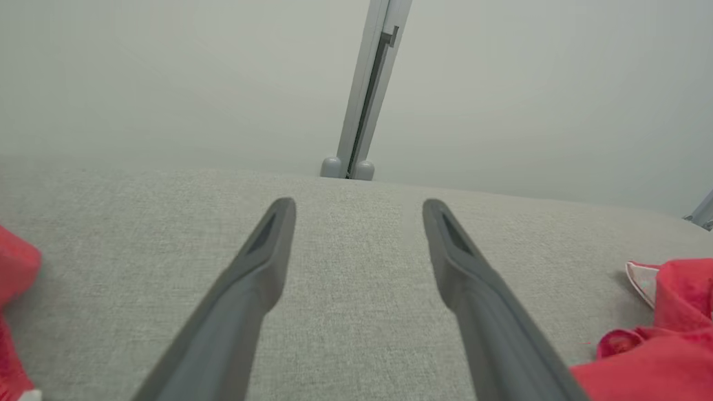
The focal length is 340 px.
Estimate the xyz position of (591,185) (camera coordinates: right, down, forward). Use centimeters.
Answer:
(60.8, -3.8, 84.3)

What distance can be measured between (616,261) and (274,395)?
356 mm

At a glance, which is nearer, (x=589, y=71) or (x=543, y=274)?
(x=543, y=274)

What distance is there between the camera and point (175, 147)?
0.64 metres

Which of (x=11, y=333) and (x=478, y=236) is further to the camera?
(x=478, y=236)

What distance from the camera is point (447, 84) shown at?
0.64 metres

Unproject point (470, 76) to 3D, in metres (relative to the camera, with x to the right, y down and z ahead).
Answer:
(0.221, -0.241, 0.636)

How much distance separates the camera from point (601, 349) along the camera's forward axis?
0.735ft

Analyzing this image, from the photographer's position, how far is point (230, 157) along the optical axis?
66.9cm

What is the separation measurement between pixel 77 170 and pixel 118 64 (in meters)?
0.33

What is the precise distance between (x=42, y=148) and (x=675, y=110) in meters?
1.34

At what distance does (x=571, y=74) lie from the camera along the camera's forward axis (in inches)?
25.93

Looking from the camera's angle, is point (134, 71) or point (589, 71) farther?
point (589, 71)

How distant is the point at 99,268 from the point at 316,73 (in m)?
0.48

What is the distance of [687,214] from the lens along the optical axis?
0.97 metres

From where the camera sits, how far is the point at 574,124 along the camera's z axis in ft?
2.39

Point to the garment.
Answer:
(707, 353)

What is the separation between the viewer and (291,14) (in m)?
0.54
